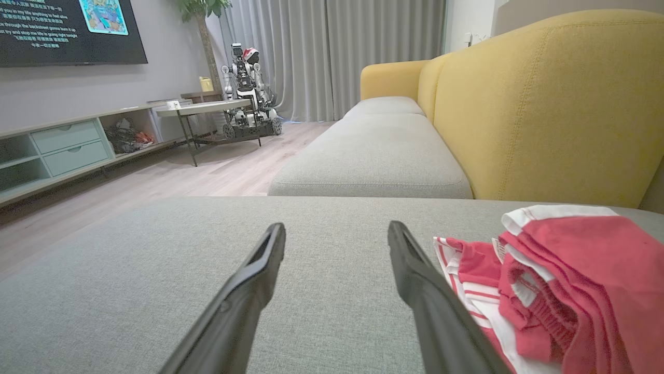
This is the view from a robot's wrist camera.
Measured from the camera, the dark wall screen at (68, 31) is 1.834 metres away.
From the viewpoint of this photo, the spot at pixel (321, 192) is 0.688 metres away.
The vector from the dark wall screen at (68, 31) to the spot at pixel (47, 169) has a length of 1.156 metres.
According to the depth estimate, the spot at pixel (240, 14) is 3.517 metres from the camera.
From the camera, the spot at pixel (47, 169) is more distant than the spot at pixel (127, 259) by 1.213 metres.
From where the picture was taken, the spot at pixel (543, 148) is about 0.494 metres away.
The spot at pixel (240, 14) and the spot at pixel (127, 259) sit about 4.320 metres from each other.
